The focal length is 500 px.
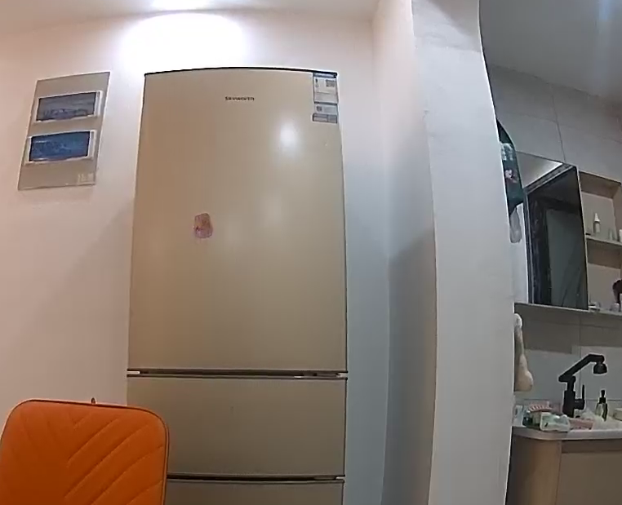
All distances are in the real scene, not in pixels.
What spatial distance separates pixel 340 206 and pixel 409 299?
0.444 meters

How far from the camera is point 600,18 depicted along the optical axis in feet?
5.376

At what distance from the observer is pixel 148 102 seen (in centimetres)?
128.0

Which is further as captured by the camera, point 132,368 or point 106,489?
point 132,368

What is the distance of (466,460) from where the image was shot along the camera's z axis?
1.215 meters

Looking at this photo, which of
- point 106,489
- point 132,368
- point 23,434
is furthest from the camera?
point 132,368

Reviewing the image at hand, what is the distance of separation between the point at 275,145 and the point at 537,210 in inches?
45.11

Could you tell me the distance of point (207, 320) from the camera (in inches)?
45.40

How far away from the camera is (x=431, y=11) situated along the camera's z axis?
1526mm

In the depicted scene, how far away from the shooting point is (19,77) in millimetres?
1835

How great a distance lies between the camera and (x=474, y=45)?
1.533m

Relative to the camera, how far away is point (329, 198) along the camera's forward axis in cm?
126.7

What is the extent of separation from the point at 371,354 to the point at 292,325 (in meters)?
0.626

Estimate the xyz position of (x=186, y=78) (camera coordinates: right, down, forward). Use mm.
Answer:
(-321, -495, 1308)

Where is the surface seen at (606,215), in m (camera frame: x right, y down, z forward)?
(1.290, -0.235, 1.928)

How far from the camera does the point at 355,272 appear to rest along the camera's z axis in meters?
1.776

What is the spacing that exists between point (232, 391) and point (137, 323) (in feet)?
0.916

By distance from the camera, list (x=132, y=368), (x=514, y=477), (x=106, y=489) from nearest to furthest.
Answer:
1. (x=106, y=489)
2. (x=132, y=368)
3. (x=514, y=477)

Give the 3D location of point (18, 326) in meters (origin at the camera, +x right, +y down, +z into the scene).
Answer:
(-1.054, 0.227, 1.585)

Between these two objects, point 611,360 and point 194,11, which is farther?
point 194,11

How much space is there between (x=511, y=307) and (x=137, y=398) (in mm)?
1023

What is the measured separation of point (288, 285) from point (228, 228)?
0.203 meters

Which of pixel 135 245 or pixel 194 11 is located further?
pixel 194 11
